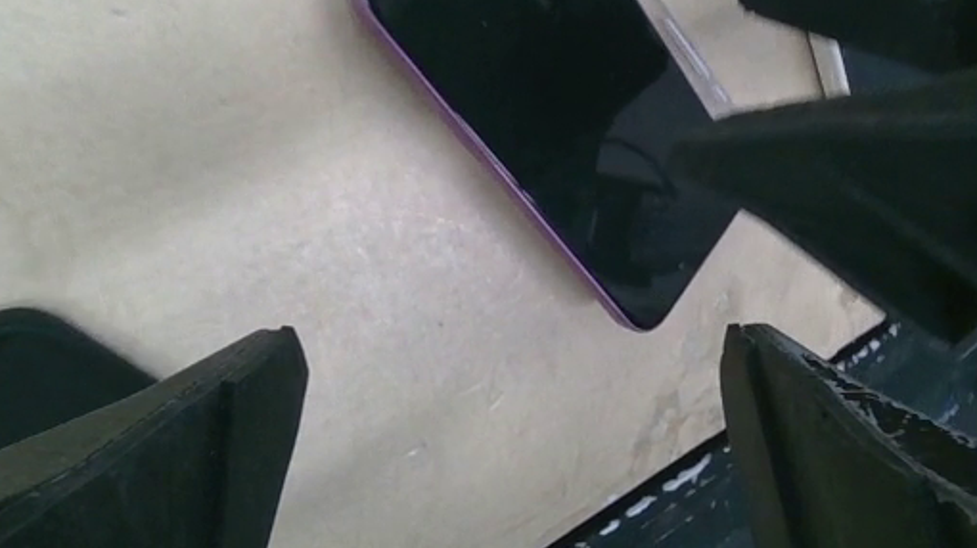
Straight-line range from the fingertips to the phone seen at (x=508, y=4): 11 centimetres.
